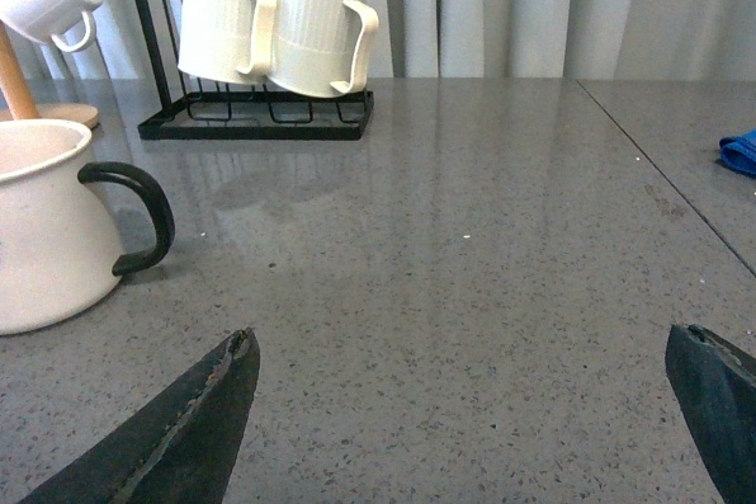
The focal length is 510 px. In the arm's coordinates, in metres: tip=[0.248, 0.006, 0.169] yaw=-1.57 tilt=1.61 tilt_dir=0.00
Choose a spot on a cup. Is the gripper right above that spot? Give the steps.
Cup: pixel (45, 227)
Where the gripper would land: below the image
Offset right in the image: about -0.181 m
Offset up in the image: about 0.131 m
Image right, in the arm's axes = (cos(yaw), sin(yaw)) = (cos(-1.57), sin(-1.57)) = (0.001, -1.000)
Image up, in the arm's axes = (-sin(yaw), cos(yaw)) = (1.000, 0.001)
Move = offset right * image right + offset up * image up = -0.181 * (0.001, -1.000) + 0.131 * (1.000, 0.001) = (0.131, 0.181) m
Target = tip + move = (0.248, 0.006) + (0.131, 0.181) = (0.379, 0.187) m
Length of the move = sqrt(0.131^2 + 0.181^2) = 0.223 m
Lined up (within 0.02 m)? 0.223 >= 0.02, so no
